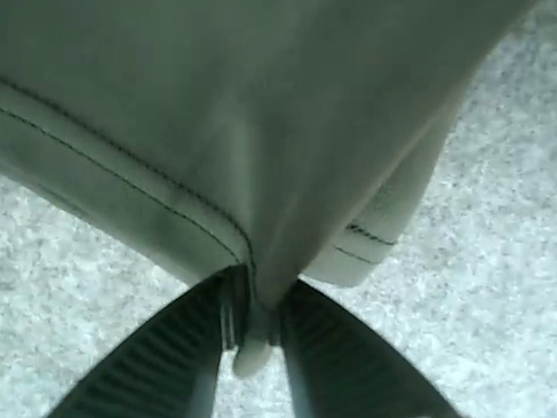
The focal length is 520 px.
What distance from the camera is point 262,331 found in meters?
0.130

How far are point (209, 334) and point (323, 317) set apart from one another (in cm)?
2.4

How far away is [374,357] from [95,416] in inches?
1.95

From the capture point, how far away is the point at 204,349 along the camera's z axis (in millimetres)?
103

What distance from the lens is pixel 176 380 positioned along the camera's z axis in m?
0.095

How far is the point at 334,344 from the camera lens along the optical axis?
10.3cm

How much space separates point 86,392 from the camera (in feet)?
0.294

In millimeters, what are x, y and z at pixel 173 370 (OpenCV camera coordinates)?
(-19, 30, 97)

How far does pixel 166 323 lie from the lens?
109 millimetres

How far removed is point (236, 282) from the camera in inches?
5.06

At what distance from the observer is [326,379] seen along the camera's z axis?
0.311 feet

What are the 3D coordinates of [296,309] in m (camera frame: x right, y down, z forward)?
(0.004, 0.022, 0.115)

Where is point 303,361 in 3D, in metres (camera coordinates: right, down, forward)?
(0.005, 0.029, 0.100)

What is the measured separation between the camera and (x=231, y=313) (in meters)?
0.122
